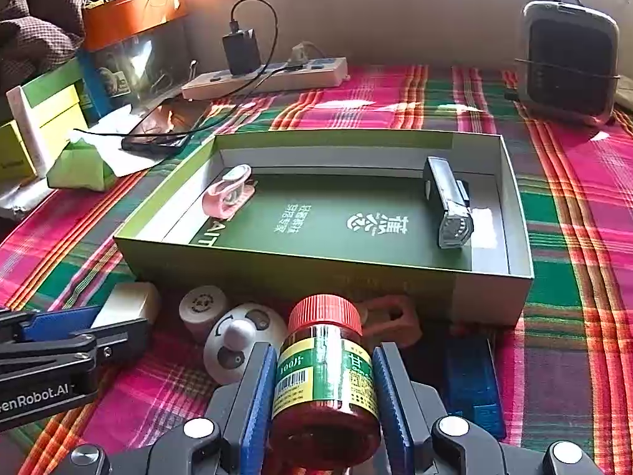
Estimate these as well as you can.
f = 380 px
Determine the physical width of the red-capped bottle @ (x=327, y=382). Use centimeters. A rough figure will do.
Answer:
Roughly 3 cm.
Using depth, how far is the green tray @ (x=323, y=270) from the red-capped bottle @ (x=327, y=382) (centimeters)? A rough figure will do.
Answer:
9 cm or so.
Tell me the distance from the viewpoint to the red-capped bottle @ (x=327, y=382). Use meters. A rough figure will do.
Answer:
0.10 m or so.
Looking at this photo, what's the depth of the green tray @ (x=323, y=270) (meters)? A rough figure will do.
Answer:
Roughly 0.18 m from the viewpoint.
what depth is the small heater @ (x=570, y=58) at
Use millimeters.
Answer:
It's about 296 mm away.
